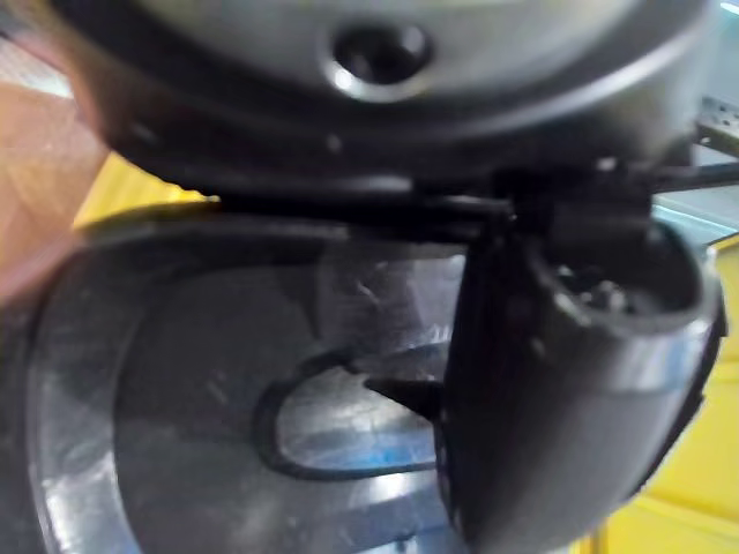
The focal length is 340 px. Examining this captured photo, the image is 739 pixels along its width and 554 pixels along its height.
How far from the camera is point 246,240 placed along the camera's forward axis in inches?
3.09

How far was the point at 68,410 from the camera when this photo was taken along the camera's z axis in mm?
80

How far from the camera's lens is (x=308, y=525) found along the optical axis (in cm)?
10.8

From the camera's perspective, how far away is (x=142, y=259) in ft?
0.26

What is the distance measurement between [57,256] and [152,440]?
5.0 cm

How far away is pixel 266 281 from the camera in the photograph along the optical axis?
0.284 ft

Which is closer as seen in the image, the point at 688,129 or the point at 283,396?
the point at 688,129

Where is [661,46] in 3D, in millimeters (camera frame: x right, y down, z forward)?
(33, -30, 40)

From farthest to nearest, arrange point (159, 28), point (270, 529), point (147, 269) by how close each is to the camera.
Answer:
point (270, 529), point (147, 269), point (159, 28)

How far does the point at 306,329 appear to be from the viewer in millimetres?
94

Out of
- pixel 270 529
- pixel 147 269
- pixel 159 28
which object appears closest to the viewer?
pixel 159 28

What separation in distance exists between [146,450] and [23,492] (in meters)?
0.02

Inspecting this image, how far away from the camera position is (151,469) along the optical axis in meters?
0.09

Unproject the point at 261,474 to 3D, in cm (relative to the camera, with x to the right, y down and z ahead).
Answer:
(-3.6, 5.3, 10.3)

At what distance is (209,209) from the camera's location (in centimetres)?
7.3

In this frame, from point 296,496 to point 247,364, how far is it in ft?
0.15

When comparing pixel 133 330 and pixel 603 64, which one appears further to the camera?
pixel 133 330

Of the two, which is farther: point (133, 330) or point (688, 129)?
point (133, 330)

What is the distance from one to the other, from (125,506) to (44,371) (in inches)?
1.59

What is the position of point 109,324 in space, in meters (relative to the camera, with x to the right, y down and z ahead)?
(-0.065, 0.007, 0.082)

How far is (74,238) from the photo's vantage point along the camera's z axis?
0.255ft

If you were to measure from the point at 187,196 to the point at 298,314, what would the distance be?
1.47 inches
